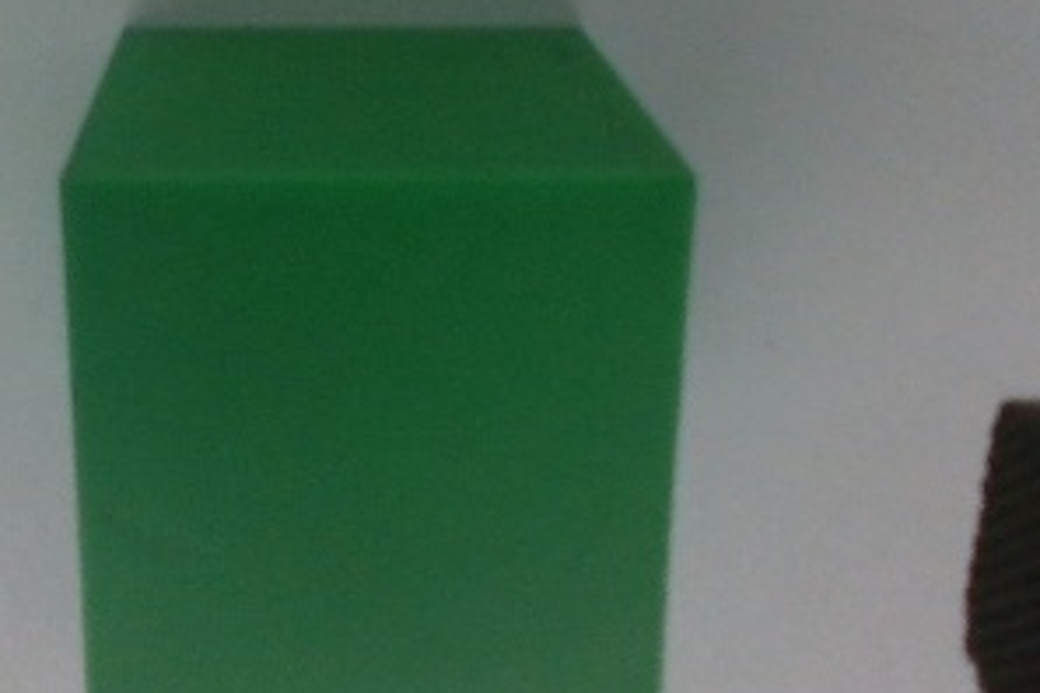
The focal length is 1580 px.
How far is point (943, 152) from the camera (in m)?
0.172
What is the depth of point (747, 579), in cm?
18.9
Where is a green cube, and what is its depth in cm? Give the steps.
Pixel: (379, 376)
Edge pixels: (71, 374), (681, 374)
Span in the image = 681 - 71 = 610 px
Real span ~ 5.1 cm
Distance from the camera = focal length * real span / span in the image = 1580 * 5.1 / 610 = 13.2 cm
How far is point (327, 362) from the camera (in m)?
0.131
